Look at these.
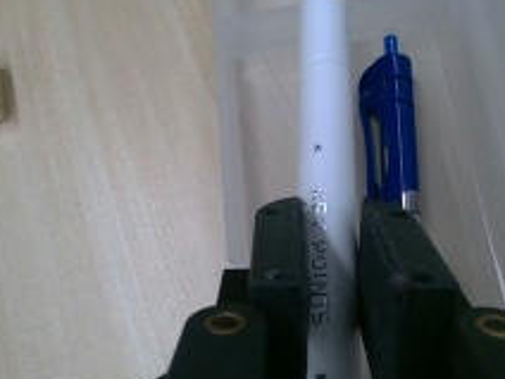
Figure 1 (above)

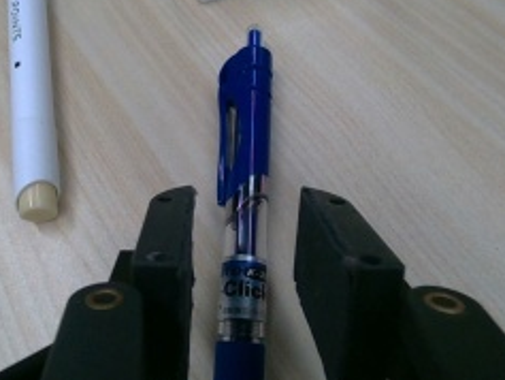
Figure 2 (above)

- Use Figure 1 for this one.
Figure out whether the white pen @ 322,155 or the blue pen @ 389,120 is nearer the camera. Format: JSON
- {"result": "white pen"}
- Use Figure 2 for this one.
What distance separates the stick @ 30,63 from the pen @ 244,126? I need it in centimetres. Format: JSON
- {"result_cm": 6.9}
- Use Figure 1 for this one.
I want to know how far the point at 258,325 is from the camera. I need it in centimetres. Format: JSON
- {"result_cm": 6.6}
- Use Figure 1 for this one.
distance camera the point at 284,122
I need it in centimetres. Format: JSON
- {"result_cm": 16.3}
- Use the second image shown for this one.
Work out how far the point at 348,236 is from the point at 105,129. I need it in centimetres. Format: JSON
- {"result_cm": 9.0}
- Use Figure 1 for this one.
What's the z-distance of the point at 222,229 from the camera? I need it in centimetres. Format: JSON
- {"result_cm": 15.4}
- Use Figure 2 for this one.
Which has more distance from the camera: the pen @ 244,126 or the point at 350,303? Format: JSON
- {"result": "pen @ 244,126"}
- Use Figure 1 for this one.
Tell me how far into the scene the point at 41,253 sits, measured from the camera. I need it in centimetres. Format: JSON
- {"result_cm": 16.1}
